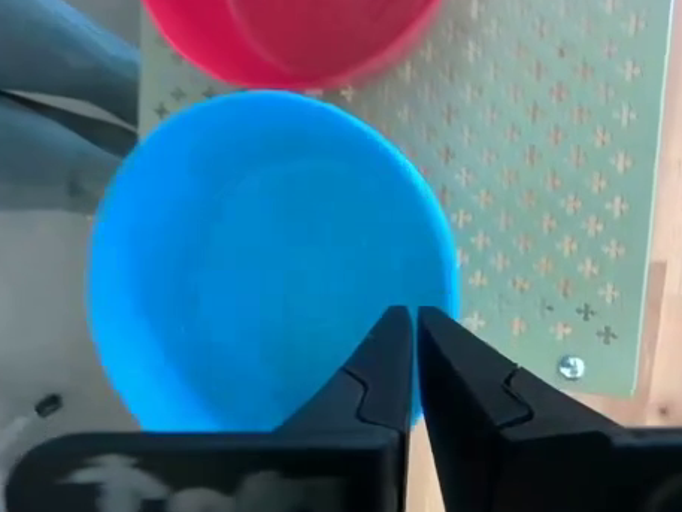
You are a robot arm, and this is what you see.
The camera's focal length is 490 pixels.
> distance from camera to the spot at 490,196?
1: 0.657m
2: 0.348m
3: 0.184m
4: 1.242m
3
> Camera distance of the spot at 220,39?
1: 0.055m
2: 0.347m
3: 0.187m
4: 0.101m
3
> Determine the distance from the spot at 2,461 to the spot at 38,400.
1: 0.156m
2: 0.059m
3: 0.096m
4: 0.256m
4
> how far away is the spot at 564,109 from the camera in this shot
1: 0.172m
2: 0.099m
1
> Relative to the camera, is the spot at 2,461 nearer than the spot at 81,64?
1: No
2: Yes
1
